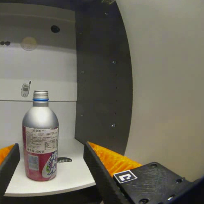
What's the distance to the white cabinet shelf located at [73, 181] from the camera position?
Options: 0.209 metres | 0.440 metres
0.209 metres

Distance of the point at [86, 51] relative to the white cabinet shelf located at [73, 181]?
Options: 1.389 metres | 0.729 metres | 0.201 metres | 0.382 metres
0.382 metres

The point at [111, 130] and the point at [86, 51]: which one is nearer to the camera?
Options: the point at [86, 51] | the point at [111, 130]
the point at [111, 130]

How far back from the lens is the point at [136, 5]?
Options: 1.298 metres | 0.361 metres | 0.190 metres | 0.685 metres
0.190 metres

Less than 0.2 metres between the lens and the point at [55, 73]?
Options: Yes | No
No

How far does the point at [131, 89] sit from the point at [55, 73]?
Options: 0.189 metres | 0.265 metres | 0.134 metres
0.265 metres

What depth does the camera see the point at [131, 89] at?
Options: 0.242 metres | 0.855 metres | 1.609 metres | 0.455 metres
0.242 metres

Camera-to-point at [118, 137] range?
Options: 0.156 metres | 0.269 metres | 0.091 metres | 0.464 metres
0.269 metres

